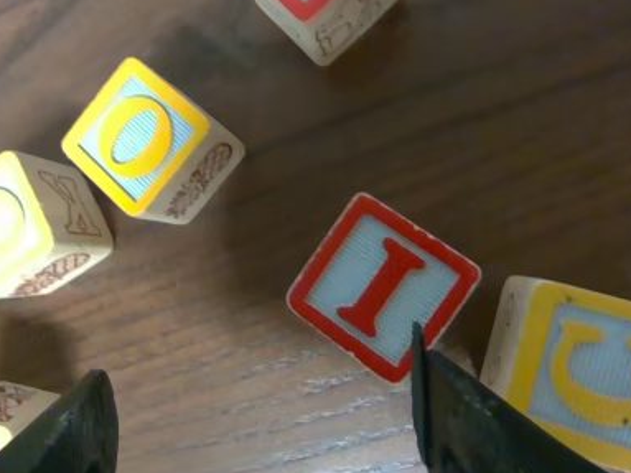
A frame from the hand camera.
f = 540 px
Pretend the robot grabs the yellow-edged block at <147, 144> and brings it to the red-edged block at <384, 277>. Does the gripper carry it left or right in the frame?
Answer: right
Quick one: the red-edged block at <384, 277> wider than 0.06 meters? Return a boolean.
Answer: false
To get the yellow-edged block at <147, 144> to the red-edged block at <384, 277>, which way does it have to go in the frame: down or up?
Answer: down
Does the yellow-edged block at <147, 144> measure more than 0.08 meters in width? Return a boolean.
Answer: false
